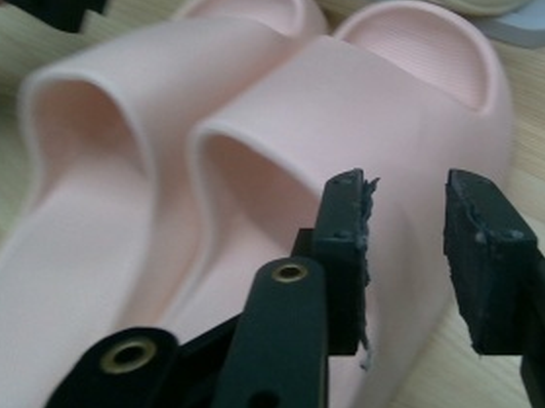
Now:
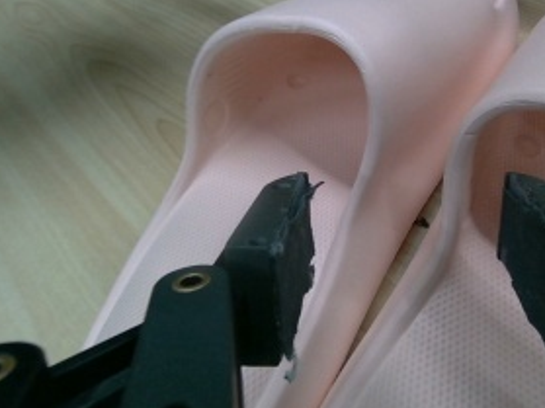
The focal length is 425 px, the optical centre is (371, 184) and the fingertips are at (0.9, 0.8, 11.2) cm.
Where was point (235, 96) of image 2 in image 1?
[74, 125]
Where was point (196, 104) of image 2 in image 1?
[34, 138]
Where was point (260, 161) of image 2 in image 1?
[111, 178]
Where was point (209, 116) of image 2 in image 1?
[52, 143]
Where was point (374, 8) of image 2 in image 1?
[148, 58]
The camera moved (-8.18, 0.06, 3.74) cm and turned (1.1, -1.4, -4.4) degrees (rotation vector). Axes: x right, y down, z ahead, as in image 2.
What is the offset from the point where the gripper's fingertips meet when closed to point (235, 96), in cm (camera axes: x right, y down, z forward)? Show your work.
In image 1: (74, 125)
Lens distortion: small
With the camera's turn undone = (74, 125) rotated by (-1.1, 1.4, 4.4) degrees = (95, 112)
Disparity in x = 95 - 235 = -140 px
Pixels from centre = 95 - 371 = -276 px
Depth = (focal length · move right - pixels from centre · move ahead) / disparity = (425 · (-8.18) - (-276) · 3.74) / (-140) = (-3476.5 - (-1032.24)) / (-140) = -2444.26 / (-140) = 17.5 cm
Right of the camera = (x - centre x) · depth / focal length = (235 - 371) · 17.5 / 425 = -5.6 cm
Down from the camera = (y - centre y) · depth / focal length = (96 - 184) · 17.5 / 425 = -3.6 cm
From the fingertips = (right, down, depth) - fingertips = (-5.6, -3.6, 17.5) - (0.9, 0.8, 11.2) = (-6.5, -4.4, 6.3) cm
Between the fingers? no
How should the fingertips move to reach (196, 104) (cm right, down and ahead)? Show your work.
In image 1: (34, 138)
Lens distortion: small
With the camera's turn undone = (34, 138) rotated by (-1.1, 1.4, 4.4) degrees = (55, 122)
Disparity in x = 55 - 196 = -141 px
Pixels from centre = 55 - 371 = -316 px
Depth = (focal length · move right - pixels from centre · move ahead) / disparity = (425 · (-8.18) - (-316) · 3.74) / (-141) = (-3476.5 - (-1181.84)) / (-141) = -2294.66 / (-141) = 16.3 cm
Right of the camera = (x - centre x) · depth / focal length = (196 - 371) · 16.3 / 425 = -6.7 cm
Down from the camera = (y - centre y) · depth / focal length = (104 - 184) · 16.3 / 425 = -3.1 cm
From the fingertips = (right, down, depth) - fingertips = (-6.7, -3.1, 16.3) - (0.9, 0.8, 11.2) = (-7.6, -3.9, 5.1) cm
Between the fingers? no
